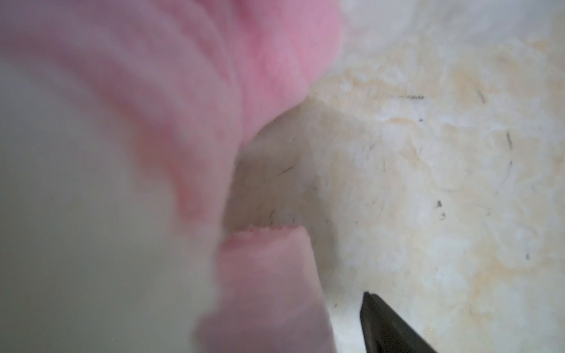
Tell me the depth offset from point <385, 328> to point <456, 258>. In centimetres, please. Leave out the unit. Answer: 4.9
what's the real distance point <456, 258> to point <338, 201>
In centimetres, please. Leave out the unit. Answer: 7.5
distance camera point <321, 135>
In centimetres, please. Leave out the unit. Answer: 12.3
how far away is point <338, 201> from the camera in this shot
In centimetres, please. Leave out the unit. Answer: 12.0
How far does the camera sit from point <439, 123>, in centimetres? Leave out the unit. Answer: 13.4
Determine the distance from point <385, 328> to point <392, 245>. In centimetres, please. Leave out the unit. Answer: 5.2
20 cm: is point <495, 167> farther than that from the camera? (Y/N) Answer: N.
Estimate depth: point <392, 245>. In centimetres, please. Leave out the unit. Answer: 12.2
